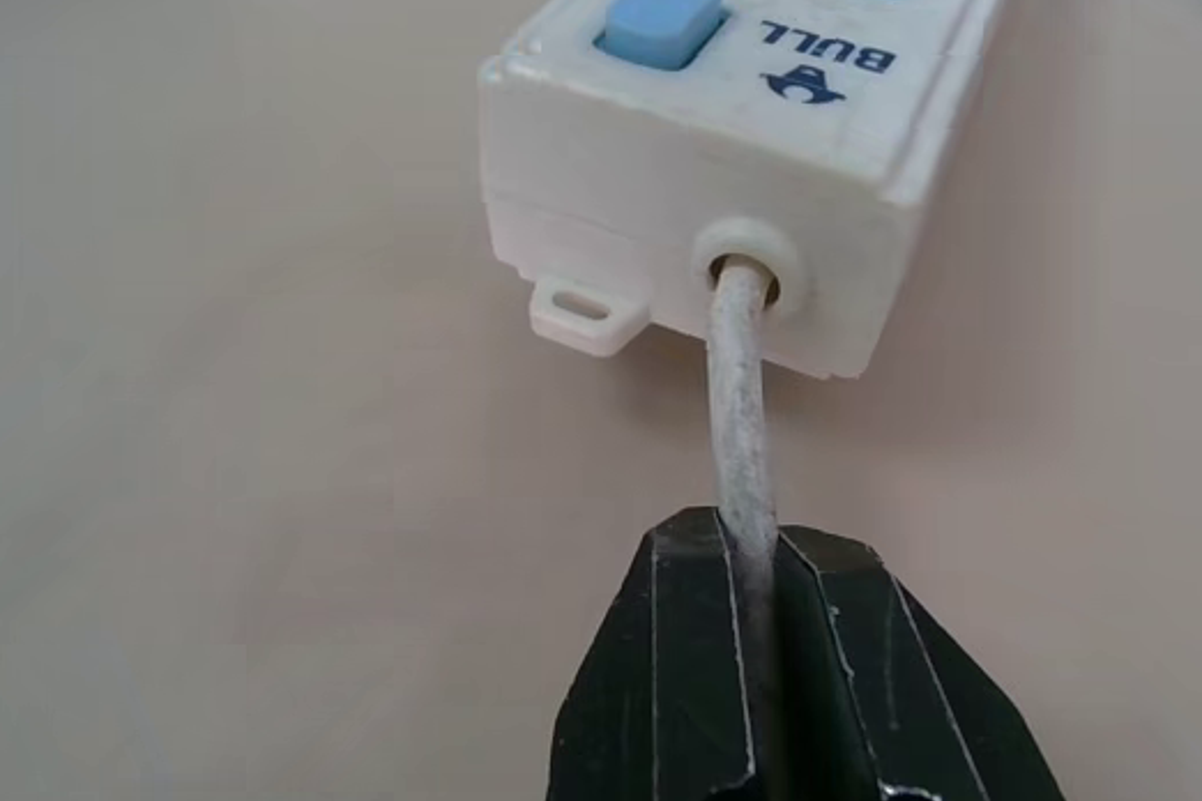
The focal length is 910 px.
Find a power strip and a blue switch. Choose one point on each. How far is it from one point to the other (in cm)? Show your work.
Power strip: at (747, 81), depth: about 11.3 cm
Blue switch: at (666, 12), depth: about 11.5 cm
Gap across the image: about 1.4 cm
Depth gap = 11.5 - 11.3 = 0.2 cm
Distance = sqrt(gap across the image^2 + depth gap^2) = sqrt(1.4^2 + 0.2^2) = 1.4 cm
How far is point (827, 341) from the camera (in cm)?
12.1
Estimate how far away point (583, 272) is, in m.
0.12
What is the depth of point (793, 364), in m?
0.12
